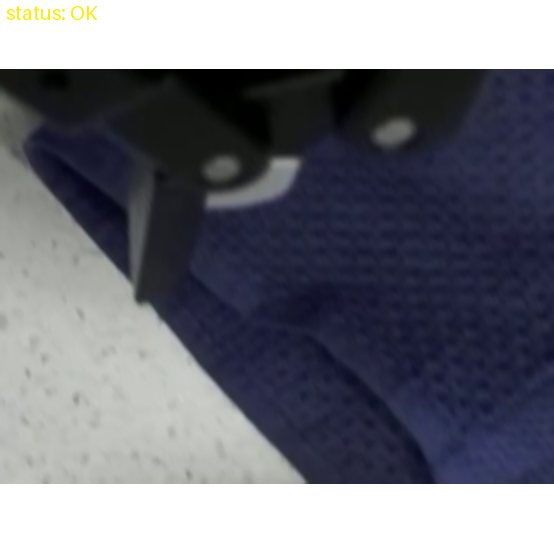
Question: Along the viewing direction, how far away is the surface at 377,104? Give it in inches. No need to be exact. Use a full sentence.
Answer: Along the camera's viewing axis, the surface at 377,104 is 4in out.

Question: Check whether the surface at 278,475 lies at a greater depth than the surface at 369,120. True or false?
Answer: True.

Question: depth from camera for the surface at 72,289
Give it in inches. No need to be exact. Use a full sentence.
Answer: From where the picture was taken, the surface at 72,289 is about 11in away.

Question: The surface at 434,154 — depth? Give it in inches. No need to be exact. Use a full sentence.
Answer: The distance between the lens and the surface at 434,154 is 11in.

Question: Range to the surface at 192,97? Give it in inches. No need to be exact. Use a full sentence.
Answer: The camera's distance to the surface at 192,97 comes out to 4in.

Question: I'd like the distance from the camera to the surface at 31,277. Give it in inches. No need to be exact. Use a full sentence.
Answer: Seen from the camera, the surface at 31,277 lies at a depth of 11in.

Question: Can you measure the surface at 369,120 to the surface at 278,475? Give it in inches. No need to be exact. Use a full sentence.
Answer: The segment joining the surface at 369,120 and the surface at 278,475 has a length of 6in.

